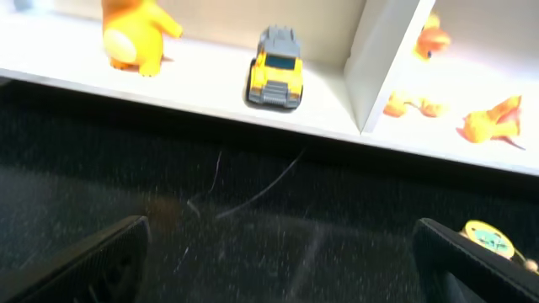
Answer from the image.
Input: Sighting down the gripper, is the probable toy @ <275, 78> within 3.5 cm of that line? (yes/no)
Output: Yes
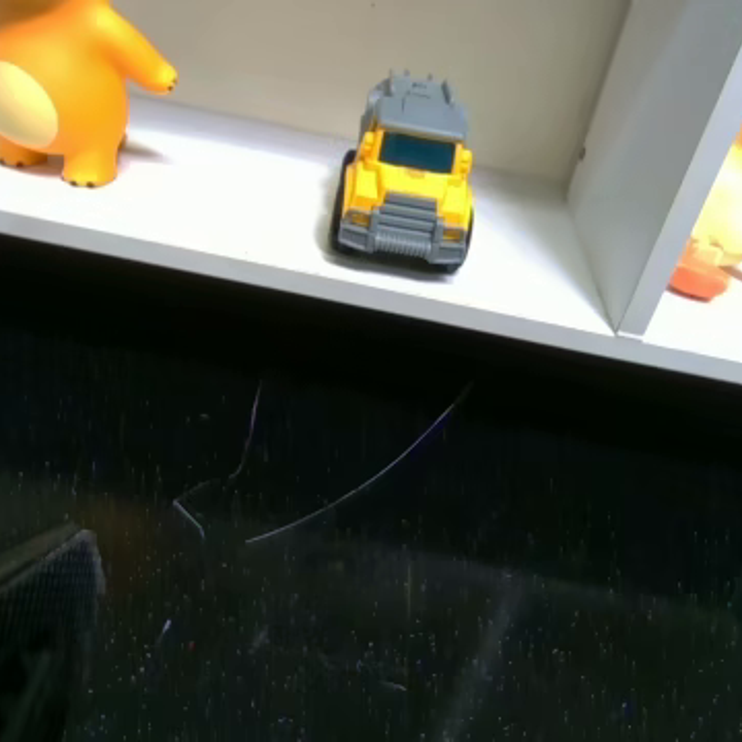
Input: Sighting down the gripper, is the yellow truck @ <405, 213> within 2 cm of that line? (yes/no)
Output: Yes
